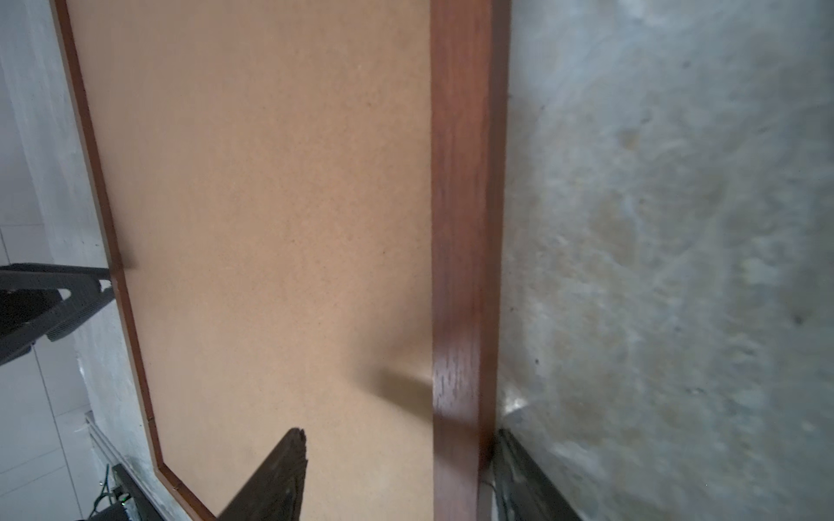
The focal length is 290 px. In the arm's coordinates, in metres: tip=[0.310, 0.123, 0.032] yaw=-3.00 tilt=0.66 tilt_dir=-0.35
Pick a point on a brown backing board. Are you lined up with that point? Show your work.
Brown backing board: at (470, 26)
Where the gripper would land if lowered vertically: (427, 417)
Error right in the picture ~ 0.017 m
Error up in the picture ~ 0.111 m
Picture right, in the arm's axes = (cos(yaw), sin(yaw)) = (cos(-3.00), sin(-3.00)) = (-0.990, -0.141)
Picture up, in the arm's axes = (-sin(yaw), cos(yaw)) = (0.141, -0.990)
Move = error right * picture right + error up * picture up = 0.017 * (-0.990, -0.141) + 0.111 * (0.141, -0.990) = (-0.001, -0.112) m
New position = tip + move = (0.310, 0.123) + (-0.001, -0.112) = (0.309, 0.011) m
Length of the move = sqrt((-0.001)**2 + (-0.112)**2) = 0.112 m
Lined up (within 0.02 m)? 0.112 >= 0.02, so no
